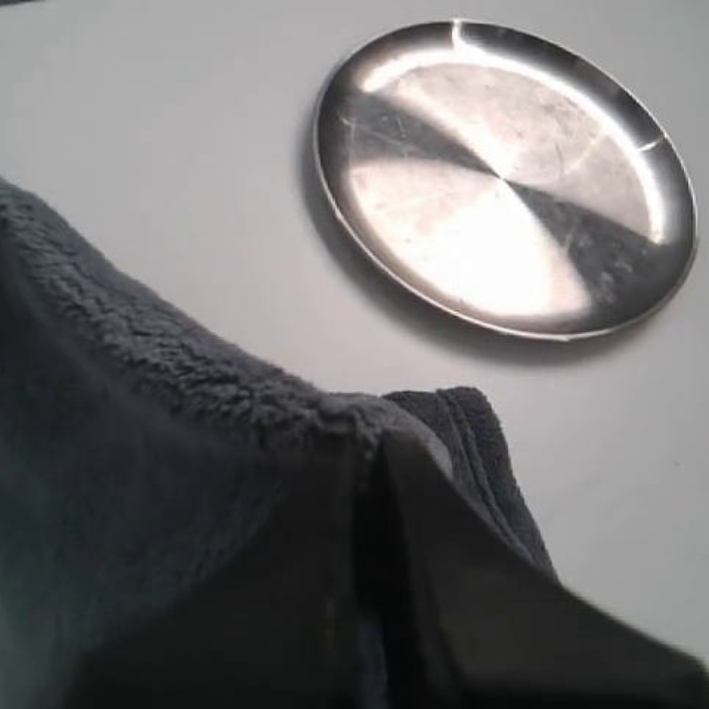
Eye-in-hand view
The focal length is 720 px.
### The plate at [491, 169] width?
Just about 10.5 inches.

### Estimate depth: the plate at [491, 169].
Roughly 19.7 inches.

